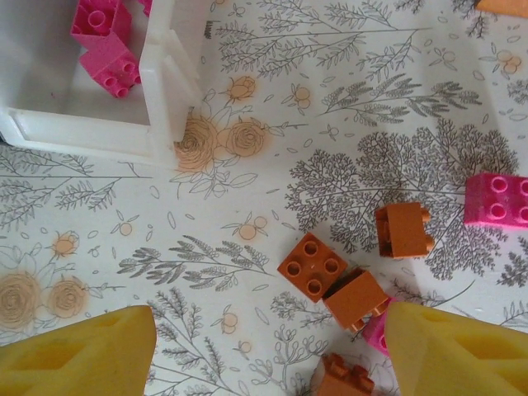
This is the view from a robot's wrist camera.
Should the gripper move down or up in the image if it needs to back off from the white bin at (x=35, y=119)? Down
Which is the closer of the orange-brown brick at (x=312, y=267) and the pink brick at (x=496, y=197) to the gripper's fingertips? The orange-brown brick
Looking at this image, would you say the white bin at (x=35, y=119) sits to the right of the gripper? No
